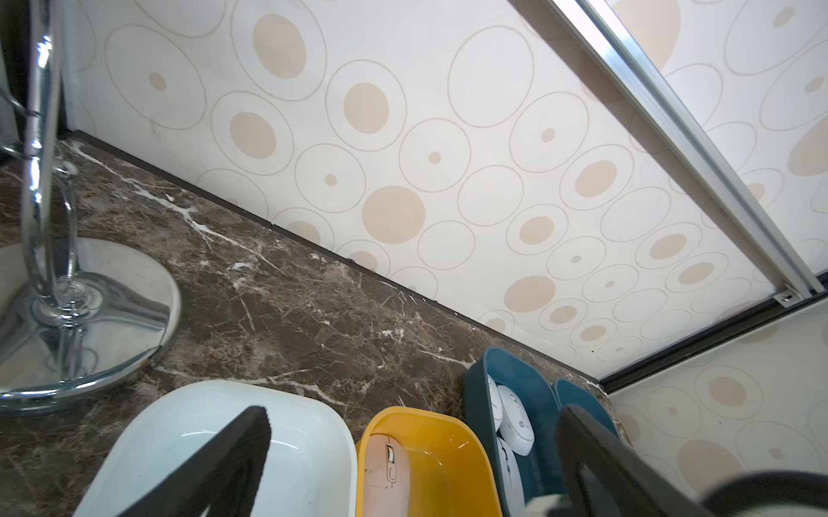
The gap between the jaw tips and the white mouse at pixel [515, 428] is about 41.7 centimeters.
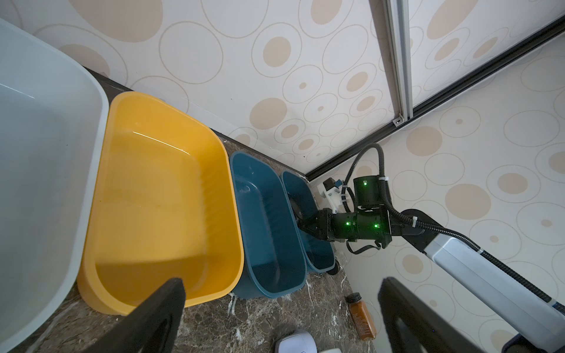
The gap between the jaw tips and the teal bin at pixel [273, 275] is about 32.1 centimeters.
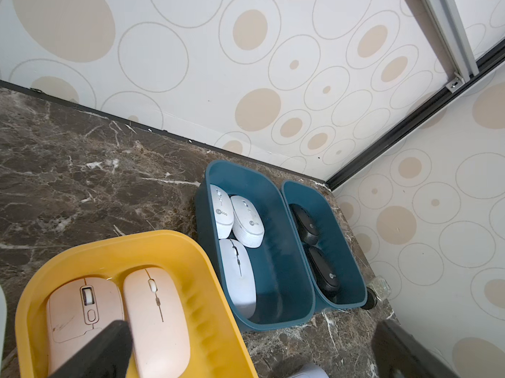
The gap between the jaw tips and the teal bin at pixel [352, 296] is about 43.9 centimeters.
